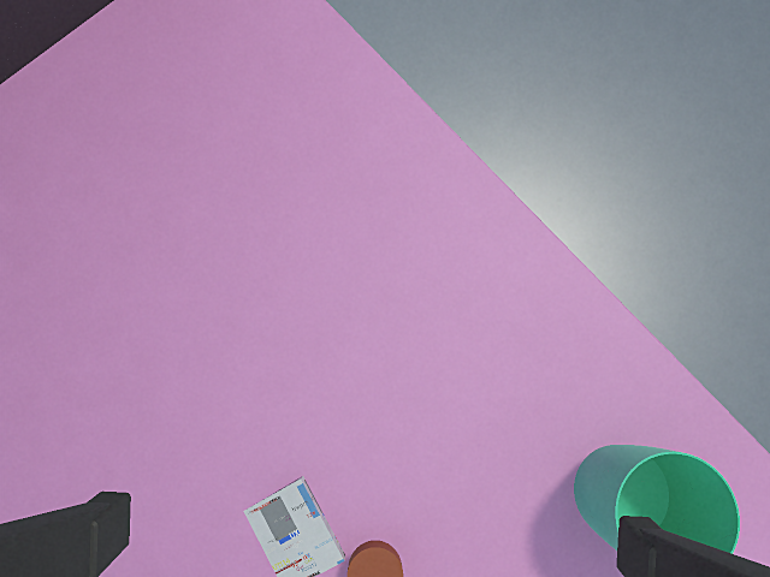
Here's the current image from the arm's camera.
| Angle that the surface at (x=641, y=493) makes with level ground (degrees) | 0 |
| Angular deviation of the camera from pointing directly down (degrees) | 10 |
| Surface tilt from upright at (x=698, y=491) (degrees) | 2 |
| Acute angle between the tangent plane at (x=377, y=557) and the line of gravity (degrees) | 90 |
